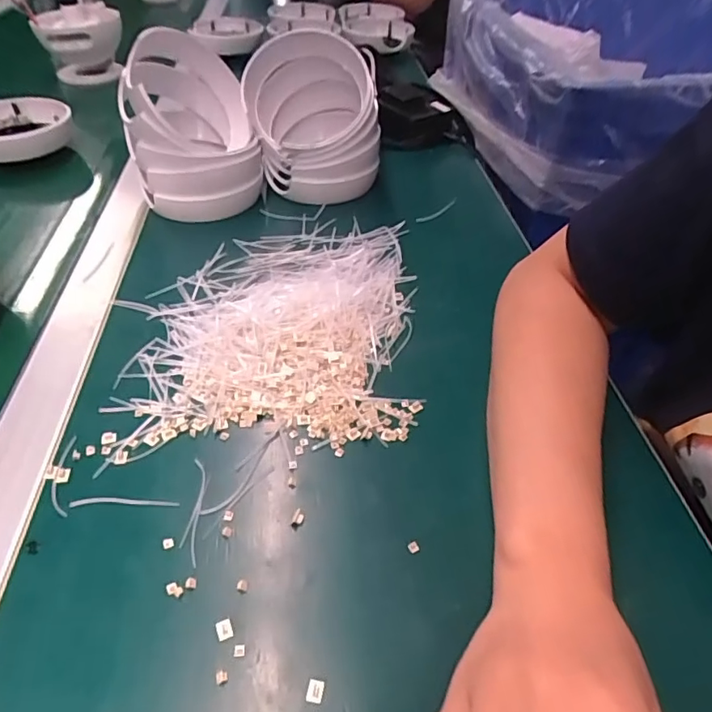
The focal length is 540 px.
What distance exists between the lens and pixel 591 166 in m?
0.512

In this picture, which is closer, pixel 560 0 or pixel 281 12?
pixel 560 0

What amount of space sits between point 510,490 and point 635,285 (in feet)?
0.447

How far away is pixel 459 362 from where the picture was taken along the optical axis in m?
0.368

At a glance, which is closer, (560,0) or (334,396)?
(334,396)

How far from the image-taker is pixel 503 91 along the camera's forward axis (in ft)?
1.937

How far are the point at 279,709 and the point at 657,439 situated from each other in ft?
0.833

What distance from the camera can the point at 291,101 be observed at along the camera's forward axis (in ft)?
1.883

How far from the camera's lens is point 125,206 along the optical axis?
1.789 ft

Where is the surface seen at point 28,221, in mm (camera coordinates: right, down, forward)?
(-376, -155, 620)

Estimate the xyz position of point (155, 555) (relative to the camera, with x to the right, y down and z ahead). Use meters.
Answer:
(-0.099, 0.098, 0.266)

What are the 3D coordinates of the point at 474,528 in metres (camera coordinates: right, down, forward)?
(0.061, 0.089, 0.277)

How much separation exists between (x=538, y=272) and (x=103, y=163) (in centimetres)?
94.4

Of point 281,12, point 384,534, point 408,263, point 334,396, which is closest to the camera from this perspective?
point 384,534

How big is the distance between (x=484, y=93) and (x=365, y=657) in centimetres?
62.4

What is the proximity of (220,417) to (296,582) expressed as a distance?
0.370ft

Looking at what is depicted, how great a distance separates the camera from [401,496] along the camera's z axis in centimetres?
29.5

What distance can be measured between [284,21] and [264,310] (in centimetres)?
87.2

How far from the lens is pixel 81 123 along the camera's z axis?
0.938 m

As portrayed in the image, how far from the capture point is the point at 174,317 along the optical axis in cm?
39.5

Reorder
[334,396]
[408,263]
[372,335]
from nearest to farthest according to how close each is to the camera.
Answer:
[334,396] → [372,335] → [408,263]

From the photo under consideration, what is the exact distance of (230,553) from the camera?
0.268m

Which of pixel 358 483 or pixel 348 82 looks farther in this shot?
pixel 348 82
